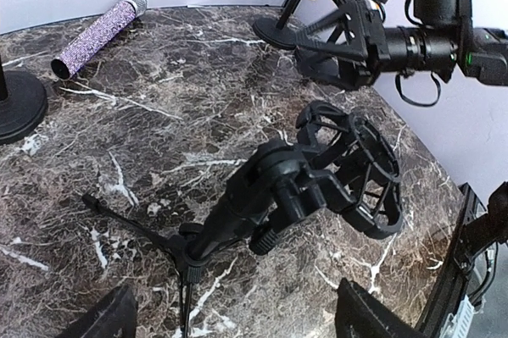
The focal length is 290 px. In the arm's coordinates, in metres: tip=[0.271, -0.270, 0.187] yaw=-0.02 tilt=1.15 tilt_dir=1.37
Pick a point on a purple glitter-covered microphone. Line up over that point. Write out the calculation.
Purple glitter-covered microphone: pixel (114, 19)
Spot straight below the gripper: (162, 328)
Error right in the picture ≈ -0.142 m
Error up in the picture ≈ 0.386 m
Picture right, in the arm's axes = (cos(yaw), sin(yaw)) = (cos(-0.02), sin(-0.02)) = (1.000, -0.020)
Picture up, in the arm's axes = (-sin(yaw), cos(yaw)) = (0.020, 1.000)
Move = error right × picture right + error up × picture up = -0.142 × (1.000, -0.020) + 0.386 × (0.020, 1.000) = (-0.134, 0.389) m
Target = tip + move = (0.271, -0.270) + (-0.134, 0.389) = (0.137, 0.119) m
Length of the move = √((-0.134)² + 0.389²) = 0.411 m
Lined up before the move (within 0.02 m)? 0.411 ≥ 0.02, so no
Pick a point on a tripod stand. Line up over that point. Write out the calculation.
Tripod stand: pixel (305, 176)
Spot straight below the gripper: (162, 328)
Error right in the picture ≈ 0.025 m
Error up in the picture ≈ 0.050 m
Picture right, in the arm's axes = (cos(yaw), sin(yaw)) = (cos(-0.02), sin(-0.02)) = (1.000, -0.020)
Picture up, in the arm's axes = (-sin(yaw), cos(yaw)) = (0.020, 1.000)
Move = error right × picture right + error up × picture up = 0.025 × (1.000, -0.020) + 0.050 × (0.020, 1.000) = (0.026, 0.050) m
Target = tip + move = (0.271, -0.270) + (0.026, 0.050) = (0.297, -0.220) m
Length of the move = √(0.026² + 0.050²) = 0.056 m
Lined up before the move (within 0.02 m)? 0.056 ≥ 0.02, so no
